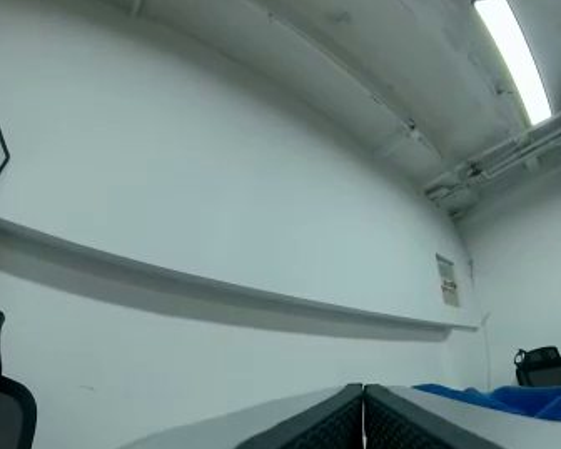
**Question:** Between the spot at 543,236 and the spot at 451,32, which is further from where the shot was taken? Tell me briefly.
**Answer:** the spot at 543,236

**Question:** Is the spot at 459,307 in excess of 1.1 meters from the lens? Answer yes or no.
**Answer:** yes

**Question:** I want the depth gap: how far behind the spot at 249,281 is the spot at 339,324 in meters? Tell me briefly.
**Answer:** It's 0.27 meters farther away.

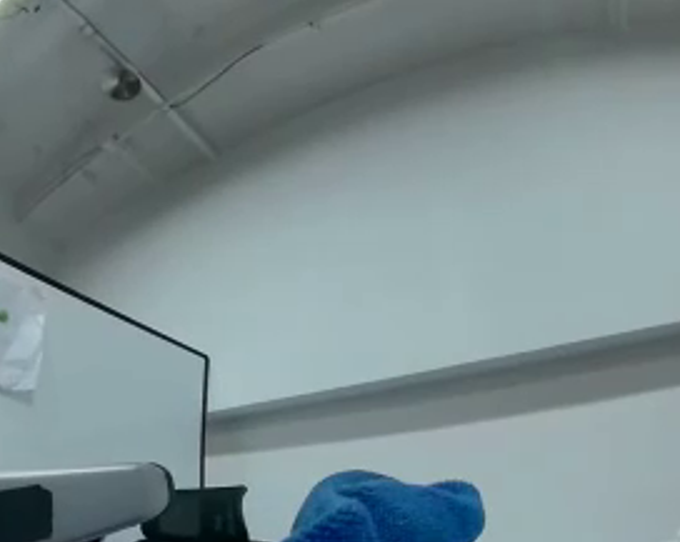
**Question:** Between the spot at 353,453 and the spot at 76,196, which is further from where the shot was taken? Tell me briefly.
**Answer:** the spot at 76,196

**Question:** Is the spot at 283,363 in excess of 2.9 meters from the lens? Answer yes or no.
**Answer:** no

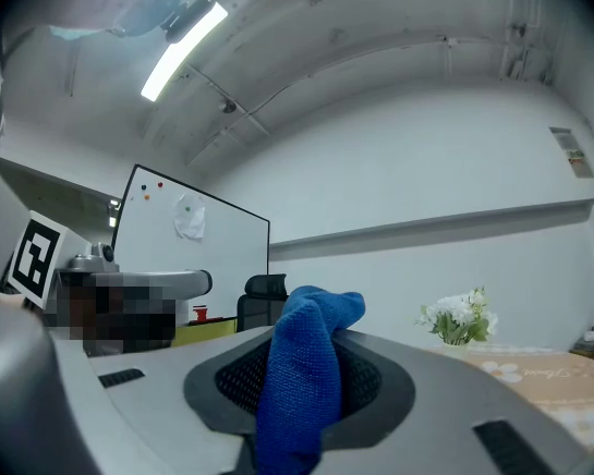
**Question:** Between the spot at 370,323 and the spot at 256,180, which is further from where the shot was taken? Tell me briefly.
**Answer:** the spot at 256,180

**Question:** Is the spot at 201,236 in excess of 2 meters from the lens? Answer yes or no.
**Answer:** no

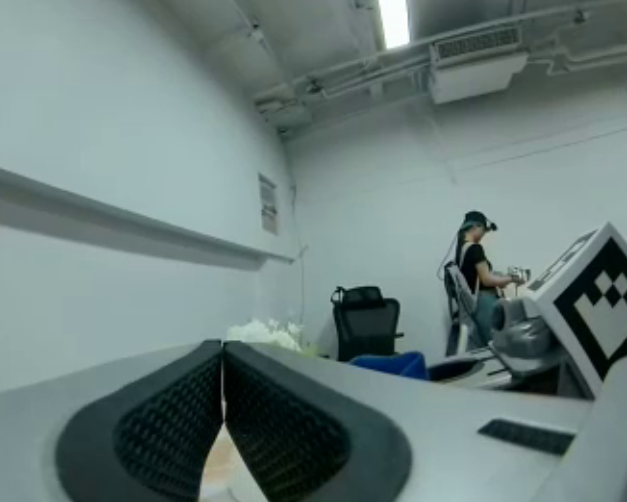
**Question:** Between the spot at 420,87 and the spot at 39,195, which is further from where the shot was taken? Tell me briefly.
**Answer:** the spot at 420,87

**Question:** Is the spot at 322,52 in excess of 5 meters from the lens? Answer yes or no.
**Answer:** no

